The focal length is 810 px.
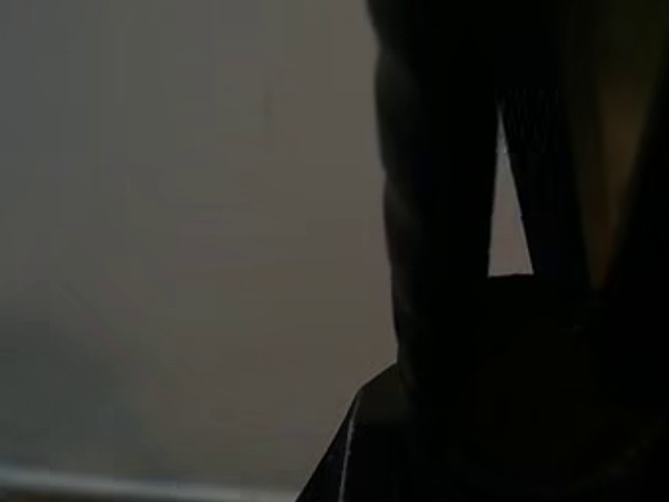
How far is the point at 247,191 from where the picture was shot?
1.523 ft

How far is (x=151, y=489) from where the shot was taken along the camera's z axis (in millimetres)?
872

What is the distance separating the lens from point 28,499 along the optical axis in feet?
3.14

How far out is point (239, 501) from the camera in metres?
0.84

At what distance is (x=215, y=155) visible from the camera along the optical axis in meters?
0.45

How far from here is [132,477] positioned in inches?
33.92

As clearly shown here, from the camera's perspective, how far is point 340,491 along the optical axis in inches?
2.91

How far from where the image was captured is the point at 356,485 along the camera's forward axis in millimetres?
74
